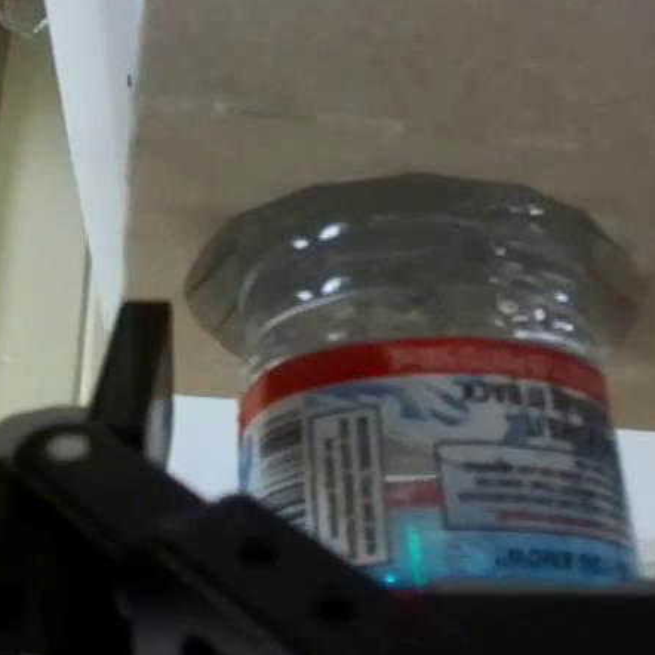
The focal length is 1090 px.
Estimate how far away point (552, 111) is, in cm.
15.1
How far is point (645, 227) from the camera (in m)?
0.175
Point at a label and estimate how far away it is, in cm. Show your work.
Position in the image: (427, 446)
Edge pixels: (242, 465), (616, 459)
Span in the image = sqrt((616 - 242)**2 + (465 - 459)**2) = 374 px
Real span ~ 5.6 cm
Distance = focal length * real span / span in the image = 1090 * 5.6 / 374 = 16.3 cm
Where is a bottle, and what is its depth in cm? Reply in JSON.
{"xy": [414, 298], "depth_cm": 16.2}
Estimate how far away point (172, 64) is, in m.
0.143
